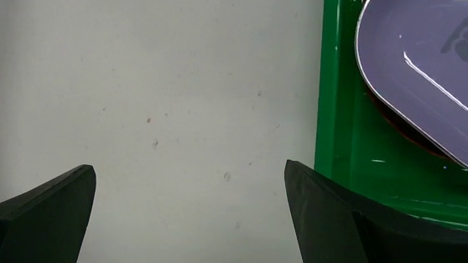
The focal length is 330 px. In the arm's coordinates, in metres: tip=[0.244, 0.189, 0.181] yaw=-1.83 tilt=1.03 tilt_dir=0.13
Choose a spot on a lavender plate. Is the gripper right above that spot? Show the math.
Lavender plate: pixel (426, 33)
Going straight down, the gripper lands at: (292, 155)
Gap right in the picture ≈ 0.097 m
Gap up in the picture ≈ 0.076 m
Picture right, in the arm's axes = (cos(yaw), sin(yaw)) = (cos(-1.83), sin(-1.83)) = (-0.256, -0.967)
Picture up, in the arm's axes = (-sin(yaw), cos(yaw)) = (0.967, -0.256)
Move = gap right × picture right + gap up × picture up = 0.097 × (-0.256, -0.967) + 0.076 × (0.967, -0.256) = (0.049, -0.113) m
New position = tip + move = (0.244, 0.189) + (0.049, -0.113) = (0.293, 0.076) m
Length of the move = √(0.049² + (-0.113)²) = 0.123 m
Lined up (within 0.02 m)? 0.123 ≥ 0.02, so no
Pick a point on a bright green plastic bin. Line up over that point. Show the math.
Bright green plastic bin: pixel (342, 91)
Going straight down, the gripper lands at: (292, 155)
Gap right in the picture ≈ 0.048 m
Gap up in the picture ≈ 0.044 m
Picture right, in the arm's axes = (cos(yaw), sin(yaw)) = (cos(-1.83), sin(-1.83)) = (-0.256, -0.967)
Picture up, in the arm's axes = (-sin(yaw), cos(yaw)) = (0.967, -0.256)
Move = gap right × picture right + gap up × picture up = 0.048 × (-0.256, -0.967) + 0.044 × (0.967, -0.256) = (0.030, -0.058) m
New position = tip + move = (0.244, 0.189) + (0.030, -0.058) = (0.274, 0.131) m
Length of the move = √(0.030² + (-0.058)²) = 0.065 m
Lined up to begin with (within 0.02 m)? 0.065 ≥ 0.02, so no
